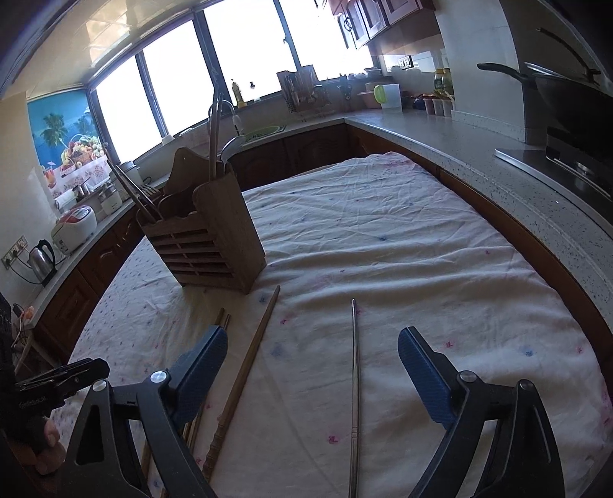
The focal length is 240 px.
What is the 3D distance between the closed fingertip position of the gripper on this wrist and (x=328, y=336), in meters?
0.080

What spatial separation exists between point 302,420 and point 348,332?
86 millimetres

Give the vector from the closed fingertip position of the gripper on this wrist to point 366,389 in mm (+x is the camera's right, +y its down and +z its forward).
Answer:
(40, 58, 26)

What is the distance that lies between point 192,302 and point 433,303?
0.943 ft

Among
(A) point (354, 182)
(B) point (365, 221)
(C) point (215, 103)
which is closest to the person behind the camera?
(C) point (215, 103)

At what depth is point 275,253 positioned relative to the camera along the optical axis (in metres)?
0.323

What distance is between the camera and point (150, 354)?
23.1 centimetres

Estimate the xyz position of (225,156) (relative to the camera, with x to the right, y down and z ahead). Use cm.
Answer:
(-9.2, -11.5, 22.3)

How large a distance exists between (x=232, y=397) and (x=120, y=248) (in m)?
1.381

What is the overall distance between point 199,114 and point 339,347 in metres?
2.161

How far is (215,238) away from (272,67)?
1919 mm

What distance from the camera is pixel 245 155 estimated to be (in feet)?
3.901

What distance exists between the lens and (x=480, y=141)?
0.377 m

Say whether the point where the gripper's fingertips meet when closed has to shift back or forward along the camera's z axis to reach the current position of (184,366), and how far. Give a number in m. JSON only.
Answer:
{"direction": "back", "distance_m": 0.056}

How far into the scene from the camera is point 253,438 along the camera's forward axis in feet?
0.461

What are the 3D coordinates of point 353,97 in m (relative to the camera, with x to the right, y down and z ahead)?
(0.287, -1.133, 1.314)

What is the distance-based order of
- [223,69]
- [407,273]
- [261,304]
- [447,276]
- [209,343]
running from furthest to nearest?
[223,69], [261,304], [407,273], [447,276], [209,343]

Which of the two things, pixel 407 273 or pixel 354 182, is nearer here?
pixel 407 273

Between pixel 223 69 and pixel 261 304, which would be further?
pixel 223 69

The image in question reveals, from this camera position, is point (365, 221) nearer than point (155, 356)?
No

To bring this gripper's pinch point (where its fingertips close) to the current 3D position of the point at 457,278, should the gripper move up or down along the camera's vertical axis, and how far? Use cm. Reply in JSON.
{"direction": "up", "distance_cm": 2.2}

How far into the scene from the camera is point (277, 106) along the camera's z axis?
144.5 centimetres

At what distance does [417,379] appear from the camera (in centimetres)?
8.4

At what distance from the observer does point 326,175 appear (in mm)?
505

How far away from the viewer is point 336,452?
4.81 inches

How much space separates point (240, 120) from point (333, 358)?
1.707 m

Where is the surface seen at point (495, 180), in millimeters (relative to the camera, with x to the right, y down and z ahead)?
(249, -113, 233)
